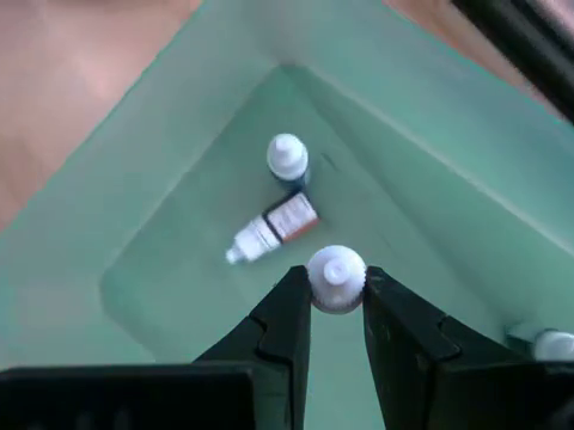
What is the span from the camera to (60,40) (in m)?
0.225

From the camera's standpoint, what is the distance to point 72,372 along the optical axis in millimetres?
36

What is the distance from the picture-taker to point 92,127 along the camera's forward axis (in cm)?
21.7

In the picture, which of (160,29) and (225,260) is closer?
(225,260)

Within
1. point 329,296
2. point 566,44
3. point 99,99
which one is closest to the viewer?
point 329,296

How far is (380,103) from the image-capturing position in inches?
8.02

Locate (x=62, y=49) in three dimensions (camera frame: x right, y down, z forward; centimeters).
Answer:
(-12.9, -9.5, 22.4)

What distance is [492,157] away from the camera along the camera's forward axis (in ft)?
0.638

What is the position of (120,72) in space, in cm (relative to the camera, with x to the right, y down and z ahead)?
(-9.4, -8.0, 22.0)

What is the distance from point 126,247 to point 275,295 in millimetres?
145

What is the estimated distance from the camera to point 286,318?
7.3 cm

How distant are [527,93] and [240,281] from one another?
17.8 cm

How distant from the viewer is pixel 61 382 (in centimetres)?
3.5

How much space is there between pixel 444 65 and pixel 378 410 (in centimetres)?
18.0

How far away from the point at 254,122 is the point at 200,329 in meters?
0.111

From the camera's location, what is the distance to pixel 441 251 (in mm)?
191

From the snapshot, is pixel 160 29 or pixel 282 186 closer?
pixel 282 186
